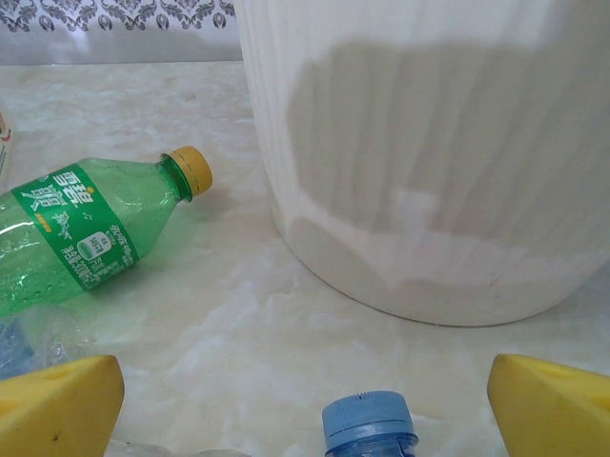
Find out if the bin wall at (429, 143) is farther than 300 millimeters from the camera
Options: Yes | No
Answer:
No
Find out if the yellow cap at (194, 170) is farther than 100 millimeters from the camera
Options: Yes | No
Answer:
Yes
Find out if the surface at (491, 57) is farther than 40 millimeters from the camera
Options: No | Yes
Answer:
Yes
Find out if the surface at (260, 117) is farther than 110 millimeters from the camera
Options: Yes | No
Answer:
Yes
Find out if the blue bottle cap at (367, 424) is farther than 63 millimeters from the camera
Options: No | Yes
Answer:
Yes
